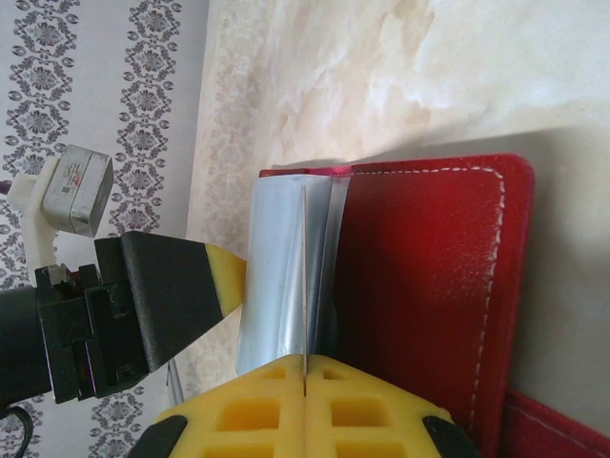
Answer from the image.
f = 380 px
From this vantage point, how far off is pixel (187, 313) in mm? Leave out the unit.
162

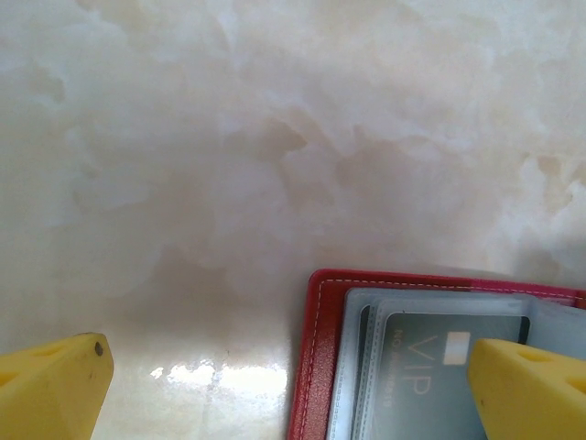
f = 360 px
From this vantage point, how far off is pixel (293, 259) in mm? Leave out the unit.
115

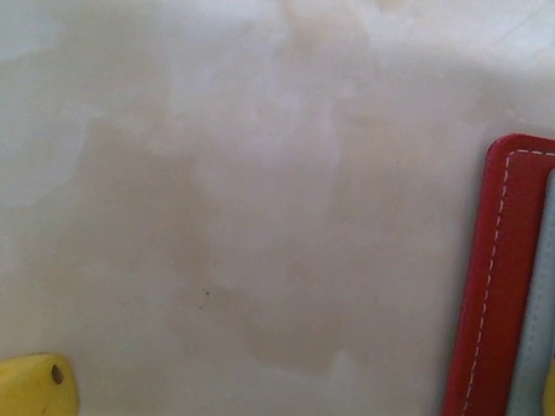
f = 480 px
From this vantage point, how far off is pixel (62, 347) in mm? Leave out the unit.
96

